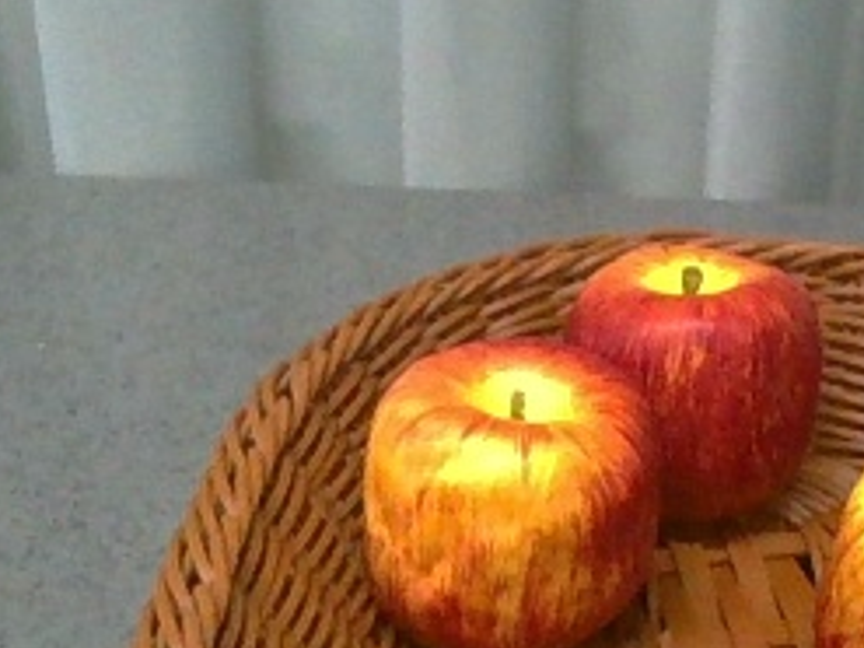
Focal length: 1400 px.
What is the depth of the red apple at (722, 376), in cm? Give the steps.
True size: about 7.3 cm
Opposite edges: (649, 247), (784, 484)
Apparent size = sqrt((784 - 649)^2 + (484 - 247)^2) = 273 px
Distance = focal length * true size / apparent size = 1400 * 7.3 / 273 = 37.4 cm
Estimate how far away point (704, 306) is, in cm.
34.9
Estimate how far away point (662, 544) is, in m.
0.371
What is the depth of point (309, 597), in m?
0.306
